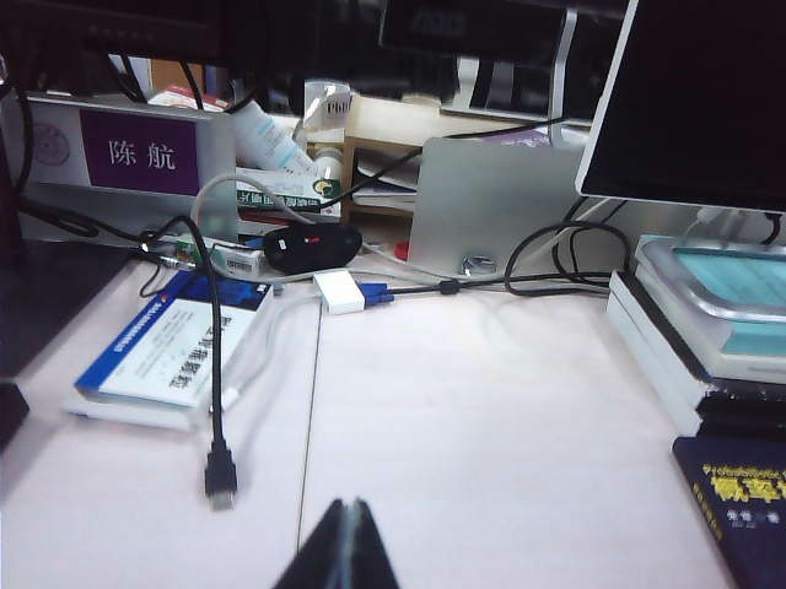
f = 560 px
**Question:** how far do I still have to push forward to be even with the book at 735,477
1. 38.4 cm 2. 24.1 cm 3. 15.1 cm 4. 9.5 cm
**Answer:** 2

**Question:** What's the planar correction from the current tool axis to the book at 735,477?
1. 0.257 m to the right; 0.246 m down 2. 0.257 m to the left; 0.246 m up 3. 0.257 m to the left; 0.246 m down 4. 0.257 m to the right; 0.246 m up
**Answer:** 1

